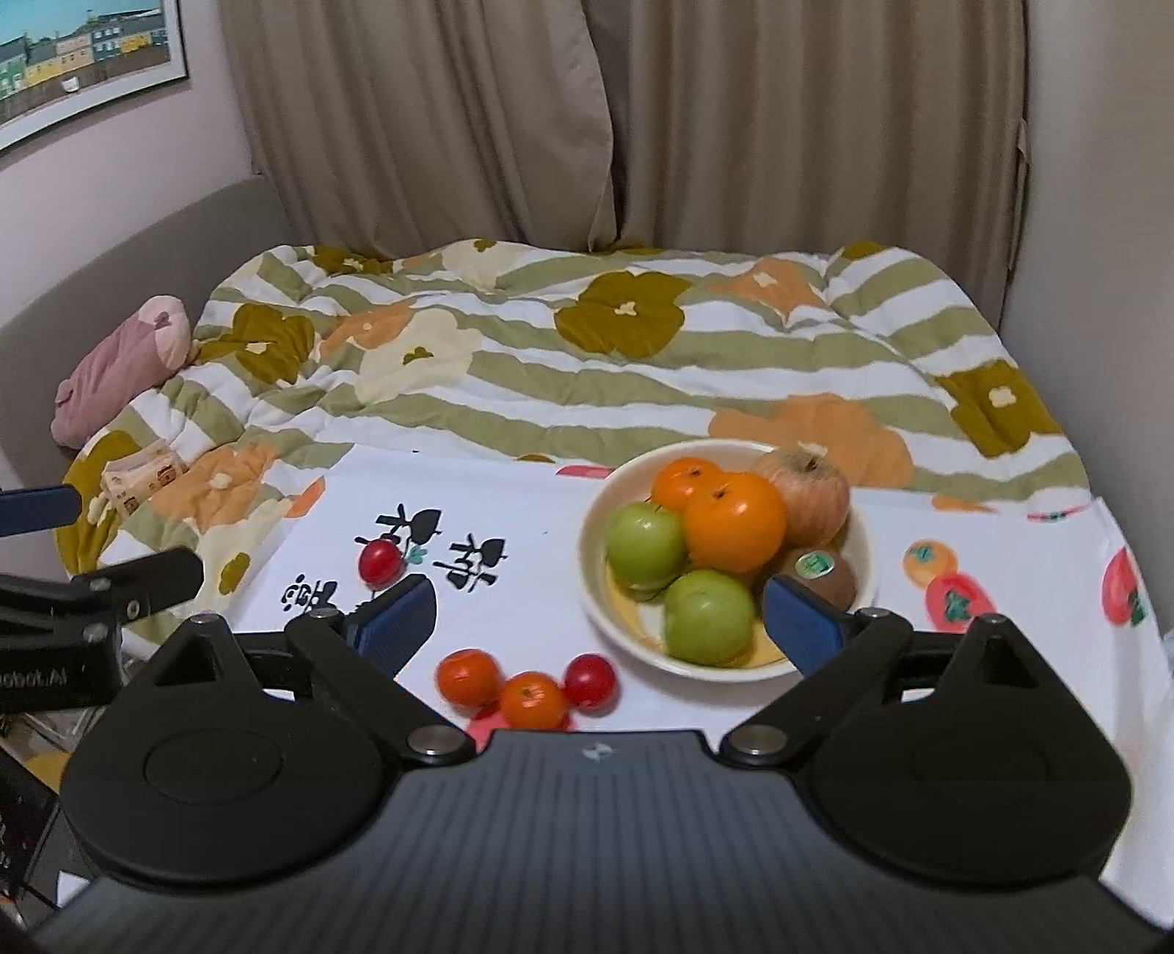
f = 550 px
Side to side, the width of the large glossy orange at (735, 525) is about 5.8 cm.
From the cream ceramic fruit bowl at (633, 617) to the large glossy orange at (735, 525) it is 9.3 cm.
